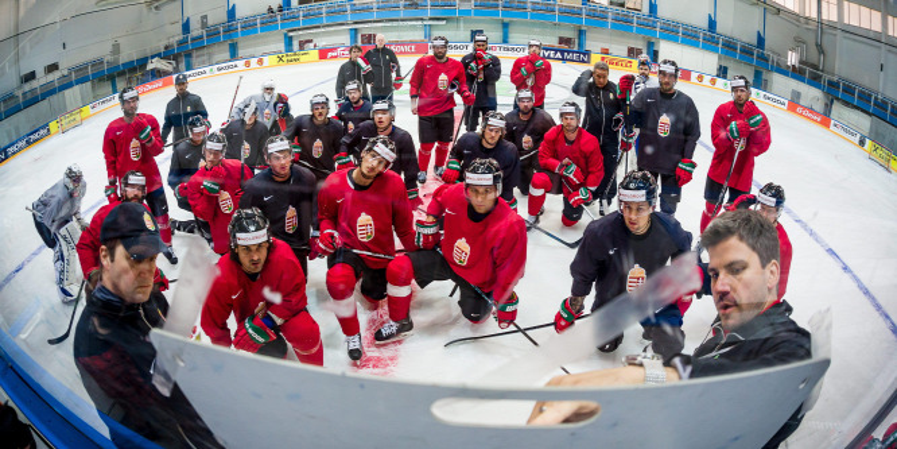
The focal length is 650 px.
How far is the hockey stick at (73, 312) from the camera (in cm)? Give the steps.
Opposite edges: (85, 281), (49, 344)
True size ≈ 17.2 cm
Size in pixels = √((85 - 49)² + (344 - 281)²) = 73 px
Distance from the camera = focal length · true size / size in pixels = 650 · 17.2 / 73 = 153.2 cm
